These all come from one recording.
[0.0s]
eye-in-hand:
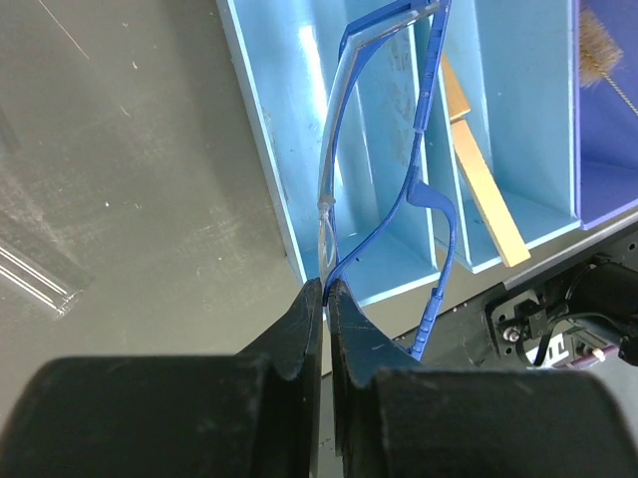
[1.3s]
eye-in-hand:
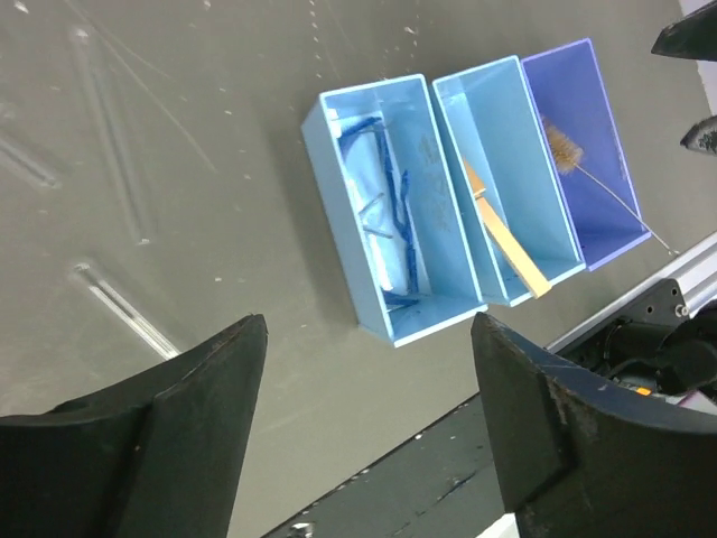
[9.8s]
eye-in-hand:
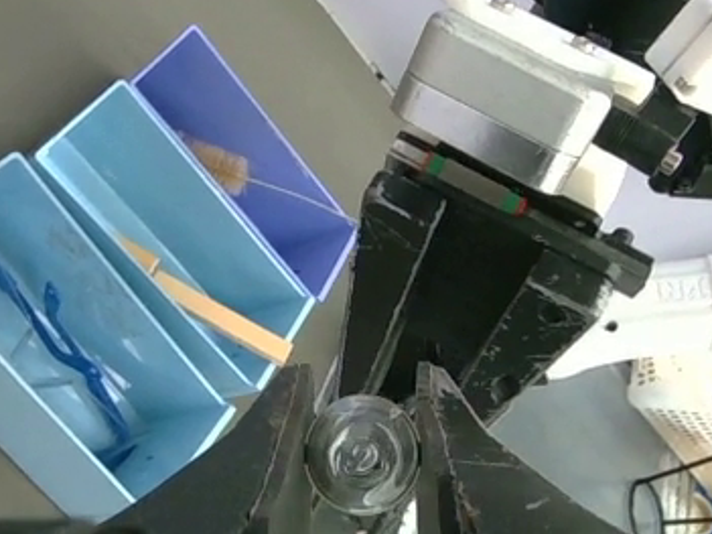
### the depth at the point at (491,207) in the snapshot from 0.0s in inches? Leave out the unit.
8.4

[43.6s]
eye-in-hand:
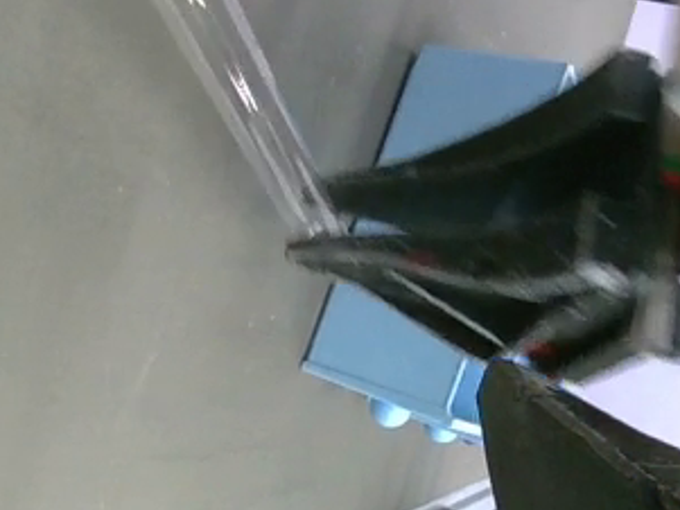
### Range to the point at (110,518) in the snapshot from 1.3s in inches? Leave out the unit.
2.6

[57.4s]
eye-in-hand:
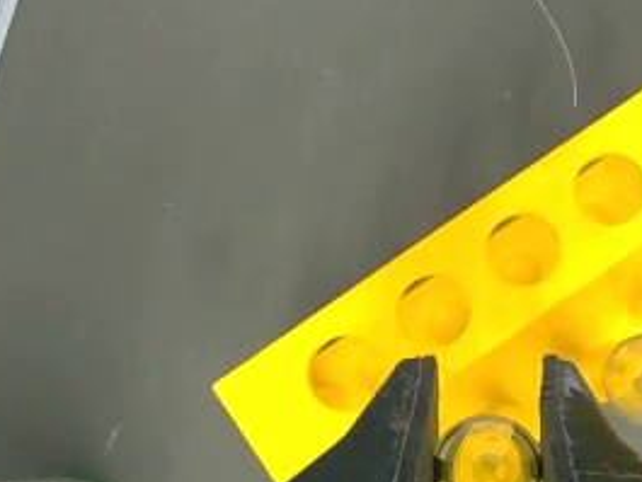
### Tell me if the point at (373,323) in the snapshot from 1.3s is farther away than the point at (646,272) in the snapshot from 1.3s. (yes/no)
no

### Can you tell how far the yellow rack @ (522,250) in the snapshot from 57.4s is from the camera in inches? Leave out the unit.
10.7

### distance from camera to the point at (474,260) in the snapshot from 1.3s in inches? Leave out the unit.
13.0

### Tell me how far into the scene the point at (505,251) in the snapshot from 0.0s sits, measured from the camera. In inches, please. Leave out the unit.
8.4

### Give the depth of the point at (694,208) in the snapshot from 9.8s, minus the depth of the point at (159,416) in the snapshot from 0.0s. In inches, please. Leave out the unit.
27.8

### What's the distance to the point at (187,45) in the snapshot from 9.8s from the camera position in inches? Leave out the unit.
18.7

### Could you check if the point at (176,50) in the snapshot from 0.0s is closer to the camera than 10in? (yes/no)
yes

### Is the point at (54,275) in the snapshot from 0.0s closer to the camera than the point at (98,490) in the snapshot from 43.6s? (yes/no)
yes

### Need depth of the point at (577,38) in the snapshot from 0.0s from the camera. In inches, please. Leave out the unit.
7.3

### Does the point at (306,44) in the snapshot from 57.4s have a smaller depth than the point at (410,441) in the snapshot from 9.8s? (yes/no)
no

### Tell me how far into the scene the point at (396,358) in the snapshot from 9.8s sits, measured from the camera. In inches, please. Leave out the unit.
9.9

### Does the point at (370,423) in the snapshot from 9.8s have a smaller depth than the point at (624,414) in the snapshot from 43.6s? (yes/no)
yes

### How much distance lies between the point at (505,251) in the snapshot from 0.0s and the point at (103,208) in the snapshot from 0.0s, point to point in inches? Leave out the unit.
9.0

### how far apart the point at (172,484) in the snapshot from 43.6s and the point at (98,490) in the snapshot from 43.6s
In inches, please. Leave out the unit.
1.9

